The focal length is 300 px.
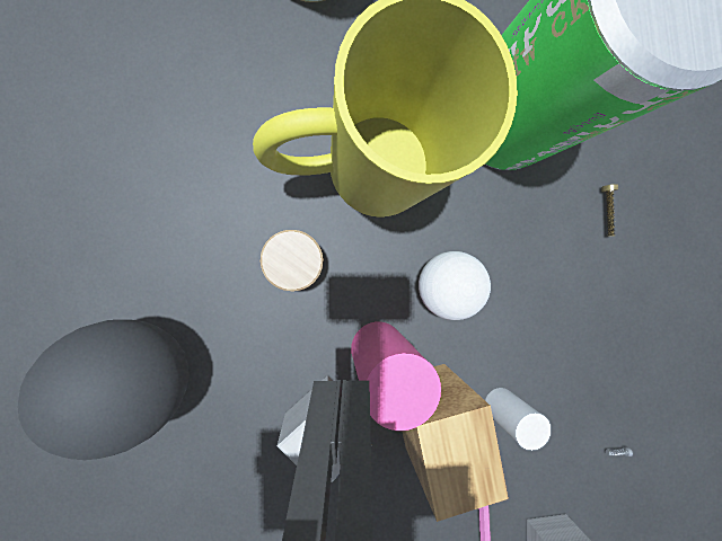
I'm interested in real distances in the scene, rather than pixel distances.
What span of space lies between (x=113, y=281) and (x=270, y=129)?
14.9 centimetres

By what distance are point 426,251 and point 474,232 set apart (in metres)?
0.037

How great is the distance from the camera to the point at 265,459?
202 mm

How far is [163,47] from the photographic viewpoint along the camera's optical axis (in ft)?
0.599

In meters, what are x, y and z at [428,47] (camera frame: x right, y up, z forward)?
(0.029, 0.095, 0.129)

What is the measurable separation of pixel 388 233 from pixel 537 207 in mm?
110

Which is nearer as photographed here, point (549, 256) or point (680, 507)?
point (549, 256)

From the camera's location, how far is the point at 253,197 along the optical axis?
0.633 ft

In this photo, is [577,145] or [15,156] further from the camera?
[577,145]

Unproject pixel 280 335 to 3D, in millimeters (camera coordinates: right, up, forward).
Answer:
(-53, -43, 199)

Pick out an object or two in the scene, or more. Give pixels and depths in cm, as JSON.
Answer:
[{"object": "cylinder", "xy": [395, 377], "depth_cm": 13.9}, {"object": "block", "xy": [457, 451], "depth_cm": 15.3}, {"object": "can", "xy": [602, 68], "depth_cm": 10.9}, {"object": "ball", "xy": [454, 285], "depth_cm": 16.8}, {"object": "mug", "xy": [404, 106], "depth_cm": 17.8}]

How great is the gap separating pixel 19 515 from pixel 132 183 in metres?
0.216

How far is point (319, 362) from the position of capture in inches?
7.99

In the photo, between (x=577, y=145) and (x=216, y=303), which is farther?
(x=577, y=145)

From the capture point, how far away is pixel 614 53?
10.3cm

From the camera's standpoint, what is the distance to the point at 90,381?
0.129 meters

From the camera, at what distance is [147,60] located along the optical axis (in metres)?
0.182

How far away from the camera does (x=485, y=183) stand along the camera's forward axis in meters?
0.211
